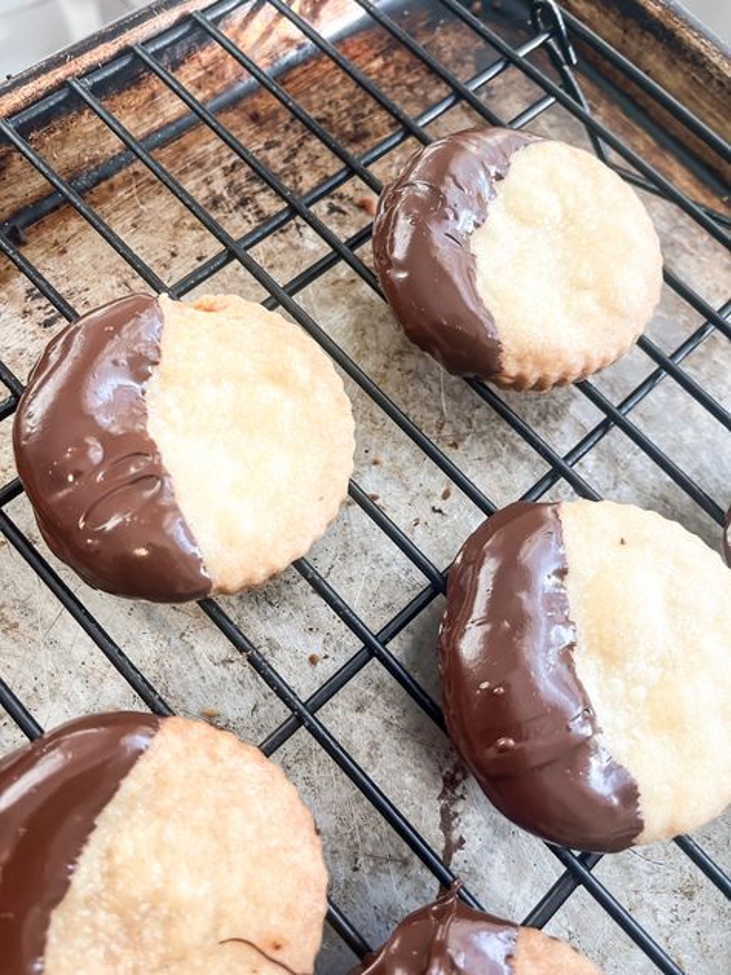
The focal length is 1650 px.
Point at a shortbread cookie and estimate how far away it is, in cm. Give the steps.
Pixel: (184, 446)
Edges: (17, 458), (350, 434)
Size in the image = sqrt((350 - 17)^2 + (458 - 434)^2) = 334 px
True size: about 6.0 cm
Depth = focal length * true size / size in the image = 1650 * 6.0 / 334 = 29.6 cm
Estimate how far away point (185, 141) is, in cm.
37.1
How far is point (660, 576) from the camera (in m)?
0.303
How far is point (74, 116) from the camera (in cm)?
35.0
